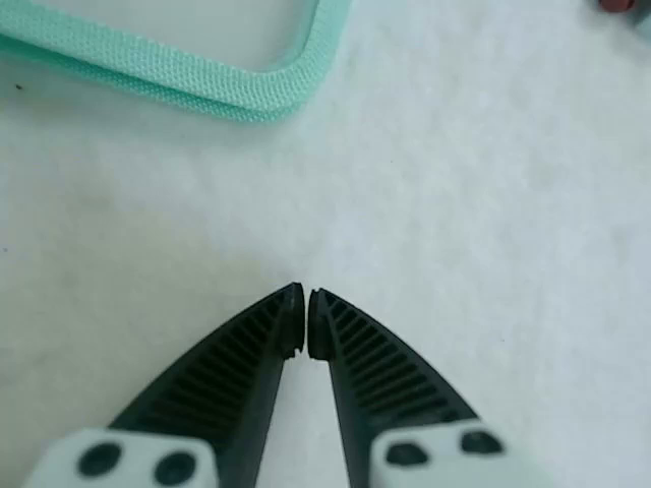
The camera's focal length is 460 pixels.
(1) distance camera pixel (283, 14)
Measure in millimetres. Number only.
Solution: 173
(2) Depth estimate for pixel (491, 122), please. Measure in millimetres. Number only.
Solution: 201
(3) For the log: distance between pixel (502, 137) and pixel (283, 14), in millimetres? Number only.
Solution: 105
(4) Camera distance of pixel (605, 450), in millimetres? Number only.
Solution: 203
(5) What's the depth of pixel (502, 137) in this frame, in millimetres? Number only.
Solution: 202
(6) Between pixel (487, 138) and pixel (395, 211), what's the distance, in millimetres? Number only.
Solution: 57
